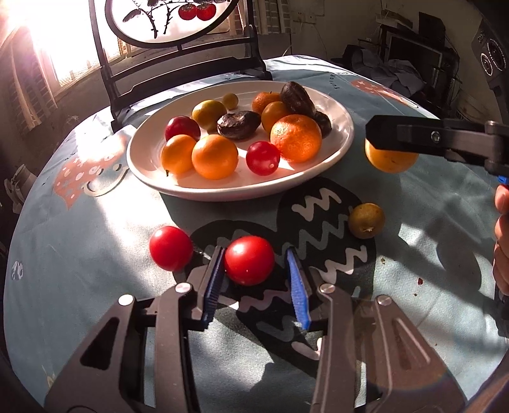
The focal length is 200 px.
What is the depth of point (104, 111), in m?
0.409
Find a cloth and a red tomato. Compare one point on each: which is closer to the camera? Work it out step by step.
Cloth: pixel (89, 218), depth ≈ 15.5 cm
Red tomato: pixel (250, 255), depth ≈ 10.2 cm
Depths: 10.2 < 15.5
Closer: red tomato
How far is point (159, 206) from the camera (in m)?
0.161
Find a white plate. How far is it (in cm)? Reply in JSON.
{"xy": [147, 142], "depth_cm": 20.1}
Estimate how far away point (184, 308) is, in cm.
6.7
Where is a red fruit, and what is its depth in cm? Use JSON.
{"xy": [179, 125], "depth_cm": 18.0}
